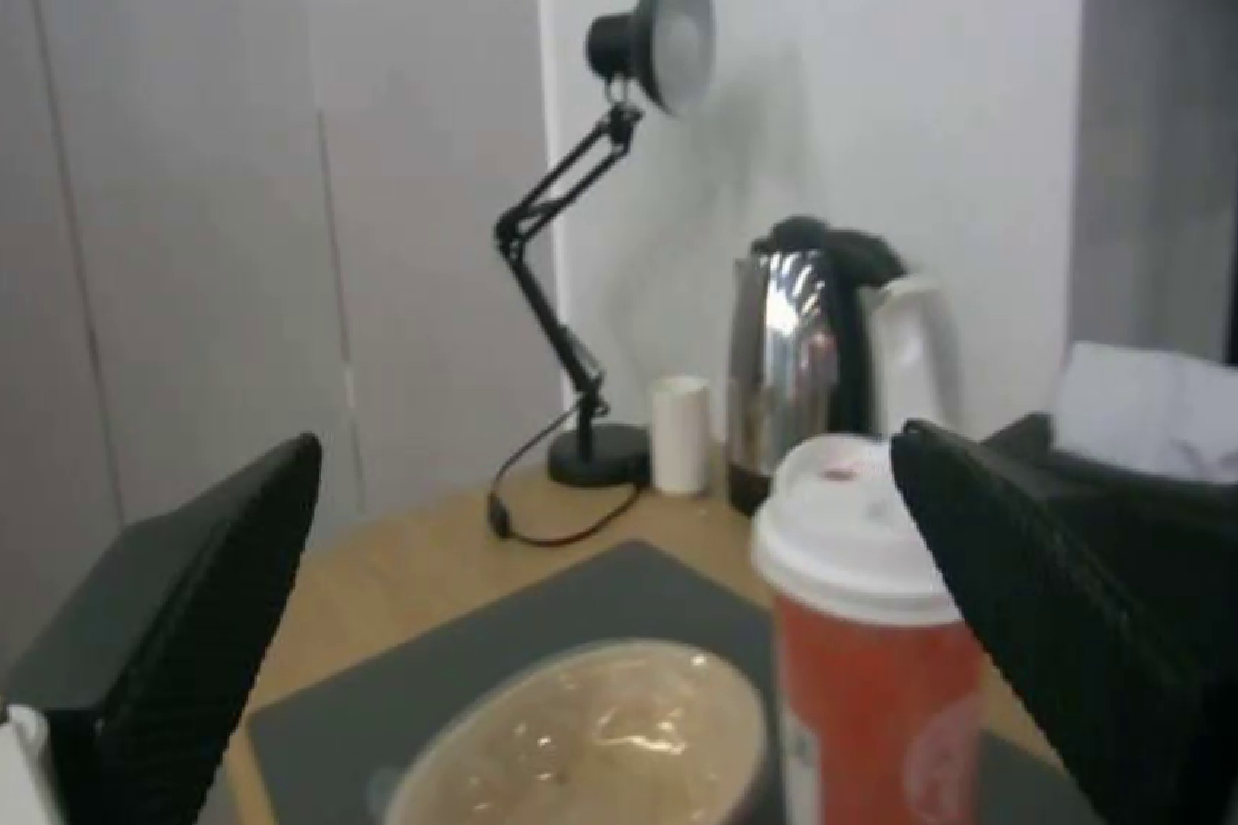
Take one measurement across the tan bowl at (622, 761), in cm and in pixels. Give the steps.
Actual size ≈ 18.2 cm
Edges: (412, 767), (764, 758)
Size in the image = √((764 - 412)² + (767 - 758)²) = 352 px
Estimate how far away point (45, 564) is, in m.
1.169
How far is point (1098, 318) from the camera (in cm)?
65.0
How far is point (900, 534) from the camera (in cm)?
23.6
